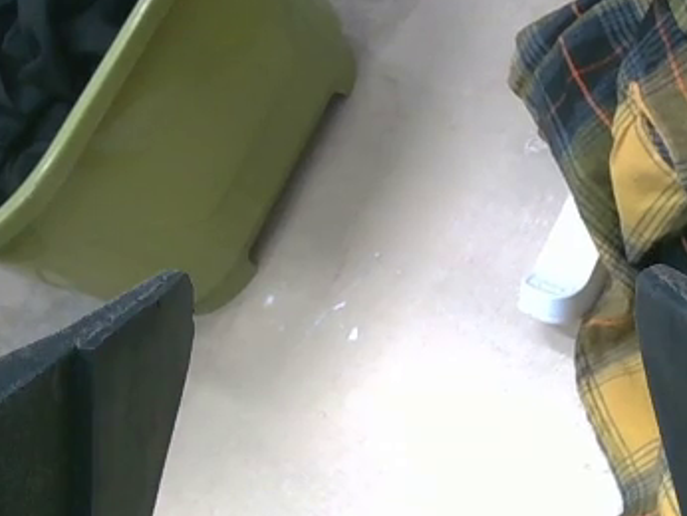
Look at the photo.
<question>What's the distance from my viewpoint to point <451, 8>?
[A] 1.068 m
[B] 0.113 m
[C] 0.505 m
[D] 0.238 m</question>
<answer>C</answer>
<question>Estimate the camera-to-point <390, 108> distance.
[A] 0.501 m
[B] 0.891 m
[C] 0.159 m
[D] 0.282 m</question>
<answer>A</answer>
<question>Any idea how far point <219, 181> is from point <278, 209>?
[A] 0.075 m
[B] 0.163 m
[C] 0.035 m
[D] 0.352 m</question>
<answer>A</answer>
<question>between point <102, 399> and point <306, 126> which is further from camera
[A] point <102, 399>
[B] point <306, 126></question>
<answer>B</answer>
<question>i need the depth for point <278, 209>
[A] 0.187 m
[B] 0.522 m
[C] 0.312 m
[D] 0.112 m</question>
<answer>B</answer>
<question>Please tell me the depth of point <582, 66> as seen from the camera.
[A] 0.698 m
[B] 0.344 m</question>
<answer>B</answer>
